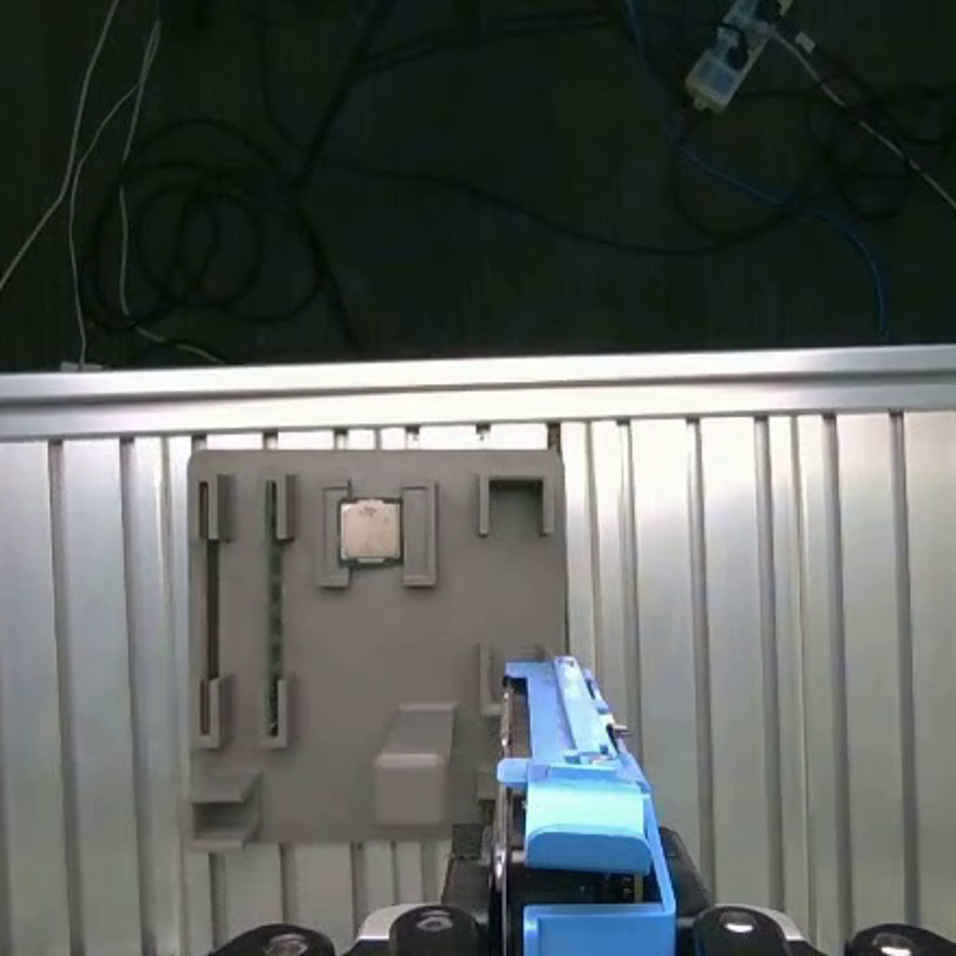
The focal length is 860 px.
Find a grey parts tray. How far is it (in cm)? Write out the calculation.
Pixel: (370, 587)
Edges: (376, 453), (376, 837)
Size in the image = 837 − 453 = 384 px
True size ≈ 21.4 cm
Distance from the camera = focal length × true size ÷ size in the image = 860 × 21.4 ÷ 384 = 47.9 cm
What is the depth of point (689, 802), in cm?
49.3
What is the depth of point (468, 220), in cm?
132.6
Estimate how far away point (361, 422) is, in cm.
48.5
